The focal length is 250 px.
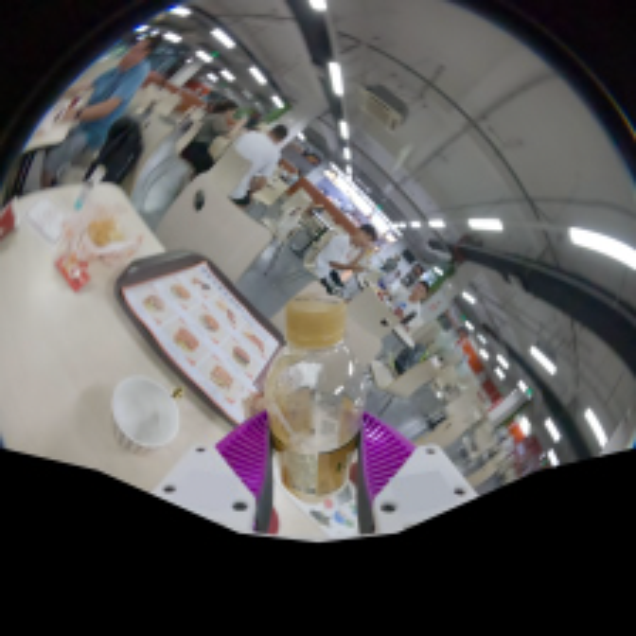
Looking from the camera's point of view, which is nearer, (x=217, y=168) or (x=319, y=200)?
(x=217, y=168)

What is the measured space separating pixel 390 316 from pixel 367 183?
22.529 ft

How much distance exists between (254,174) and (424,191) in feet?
16.769

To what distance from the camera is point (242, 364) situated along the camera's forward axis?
43.8 centimetres

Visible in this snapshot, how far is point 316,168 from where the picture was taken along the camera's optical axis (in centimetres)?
650.5

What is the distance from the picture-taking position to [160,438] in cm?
19.7

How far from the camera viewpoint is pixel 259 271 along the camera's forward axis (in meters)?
2.726

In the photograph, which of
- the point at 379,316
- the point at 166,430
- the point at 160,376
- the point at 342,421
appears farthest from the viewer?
the point at 379,316

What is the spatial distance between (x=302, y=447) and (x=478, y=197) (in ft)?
16.862

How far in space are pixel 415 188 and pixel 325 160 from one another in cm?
295.2

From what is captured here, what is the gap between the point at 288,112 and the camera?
4953 millimetres

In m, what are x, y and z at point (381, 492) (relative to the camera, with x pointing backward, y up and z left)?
(-0.066, -0.059, -0.021)

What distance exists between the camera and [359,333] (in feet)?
2.607

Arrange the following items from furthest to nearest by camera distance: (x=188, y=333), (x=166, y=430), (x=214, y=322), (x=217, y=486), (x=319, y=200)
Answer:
(x=319, y=200)
(x=214, y=322)
(x=188, y=333)
(x=166, y=430)
(x=217, y=486)

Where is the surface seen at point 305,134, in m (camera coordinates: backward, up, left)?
(-6.061, 5.558, 0.438)

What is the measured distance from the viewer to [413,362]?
2.290m

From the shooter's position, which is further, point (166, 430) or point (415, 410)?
point (415, 410)

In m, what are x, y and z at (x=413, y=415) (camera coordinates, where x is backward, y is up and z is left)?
(-3.509, -1.570, -1.480)

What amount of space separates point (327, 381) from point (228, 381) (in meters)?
0.336

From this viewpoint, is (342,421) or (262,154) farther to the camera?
(262,154)

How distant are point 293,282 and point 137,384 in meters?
3.131

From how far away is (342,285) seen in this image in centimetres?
258.1

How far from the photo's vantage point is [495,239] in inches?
167.46
